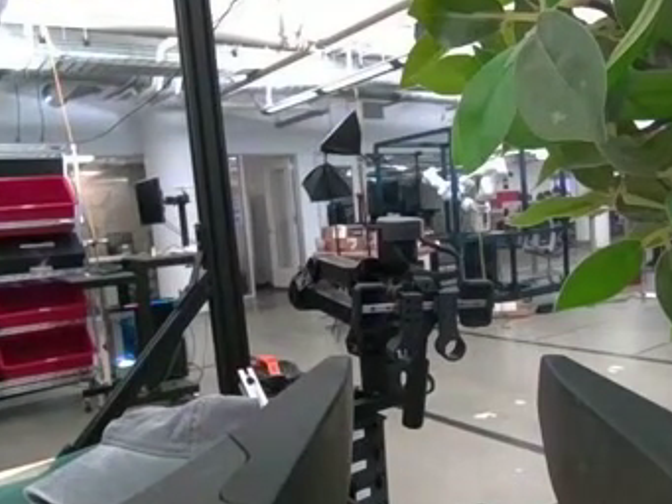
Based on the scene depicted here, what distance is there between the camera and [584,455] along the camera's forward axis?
0.083m

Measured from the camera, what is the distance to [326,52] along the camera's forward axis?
4963mm

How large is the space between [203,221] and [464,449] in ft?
8.081

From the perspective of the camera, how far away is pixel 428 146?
16.184 ft

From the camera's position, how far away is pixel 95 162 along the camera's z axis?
14.569 feet

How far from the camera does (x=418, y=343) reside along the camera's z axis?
0.805 m

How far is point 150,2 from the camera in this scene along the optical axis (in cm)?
442.7

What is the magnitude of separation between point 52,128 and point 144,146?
0.660 meters

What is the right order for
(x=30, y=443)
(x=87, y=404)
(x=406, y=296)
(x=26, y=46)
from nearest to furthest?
(x=406, y=296) → (x=30, y=443) → (x=87, y=404) → (x=26, y=46)

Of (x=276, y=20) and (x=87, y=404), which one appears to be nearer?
(x=87, y=404)

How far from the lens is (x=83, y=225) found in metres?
3.974

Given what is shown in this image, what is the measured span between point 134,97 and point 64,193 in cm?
115.5

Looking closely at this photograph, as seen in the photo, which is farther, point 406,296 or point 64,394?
point 64,394

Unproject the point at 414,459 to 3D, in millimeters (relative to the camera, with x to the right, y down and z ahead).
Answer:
(367, 959, 2885)

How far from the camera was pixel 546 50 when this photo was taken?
16.2 centimetres

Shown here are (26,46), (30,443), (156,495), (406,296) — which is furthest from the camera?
(26,46)

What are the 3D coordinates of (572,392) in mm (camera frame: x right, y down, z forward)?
(33, 20, 86)

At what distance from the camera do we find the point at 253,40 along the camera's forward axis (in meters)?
4.686

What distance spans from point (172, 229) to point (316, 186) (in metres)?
1.139

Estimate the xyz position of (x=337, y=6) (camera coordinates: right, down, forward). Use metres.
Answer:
(0.025, -1.676, 4.444)

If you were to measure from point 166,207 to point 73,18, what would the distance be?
1380 millimetres

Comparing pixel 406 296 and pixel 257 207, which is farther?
pixel 257 207

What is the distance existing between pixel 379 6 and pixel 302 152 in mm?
1223
